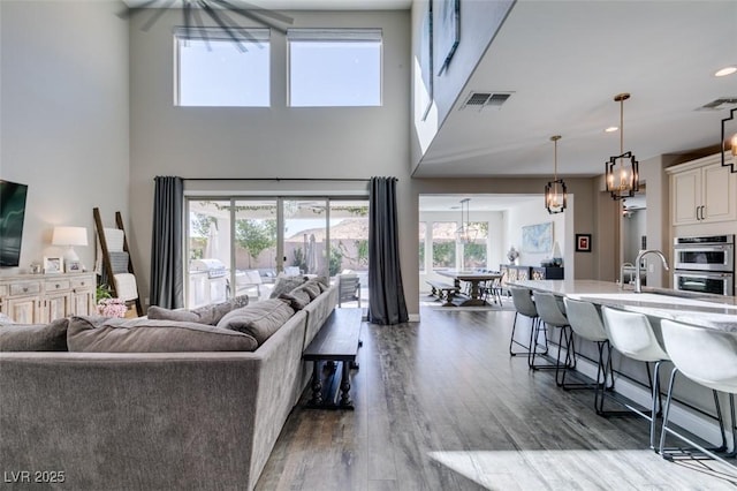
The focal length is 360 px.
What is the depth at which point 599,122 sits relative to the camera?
3715 millimetres

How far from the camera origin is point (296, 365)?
2.54 meters

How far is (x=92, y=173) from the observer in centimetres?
541

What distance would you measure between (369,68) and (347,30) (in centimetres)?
72

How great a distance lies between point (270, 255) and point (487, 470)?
212 inches

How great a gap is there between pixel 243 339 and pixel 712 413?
114 inches

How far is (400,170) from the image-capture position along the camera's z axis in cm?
640

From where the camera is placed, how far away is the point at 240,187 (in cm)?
635

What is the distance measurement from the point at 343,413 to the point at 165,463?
1.34m

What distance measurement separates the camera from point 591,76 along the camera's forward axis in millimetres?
2742

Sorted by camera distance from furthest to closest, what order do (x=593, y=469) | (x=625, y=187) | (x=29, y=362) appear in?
1. (x=625, y=187)
2. (x=593, y=469)
3. (x=29, y=362)

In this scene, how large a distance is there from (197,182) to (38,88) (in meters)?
2.31

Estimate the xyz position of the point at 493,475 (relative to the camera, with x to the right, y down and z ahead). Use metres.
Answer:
(0.68, 1.25, 1.96)

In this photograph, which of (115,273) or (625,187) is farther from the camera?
(115,273)

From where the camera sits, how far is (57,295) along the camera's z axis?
411 centimetres

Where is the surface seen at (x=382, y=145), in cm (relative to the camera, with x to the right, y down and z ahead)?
(25, -176, 638)

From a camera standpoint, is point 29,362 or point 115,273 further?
point 115,273

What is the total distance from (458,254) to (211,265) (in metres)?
7.33

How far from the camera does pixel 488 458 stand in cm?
213

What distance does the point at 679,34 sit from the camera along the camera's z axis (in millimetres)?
2184

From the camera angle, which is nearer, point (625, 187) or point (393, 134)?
point (625, 187)

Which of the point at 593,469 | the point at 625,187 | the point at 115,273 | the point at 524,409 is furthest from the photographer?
the point at 115,273

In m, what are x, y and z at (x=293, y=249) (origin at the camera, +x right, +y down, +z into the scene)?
(-1.39, 0.07, 6.67)
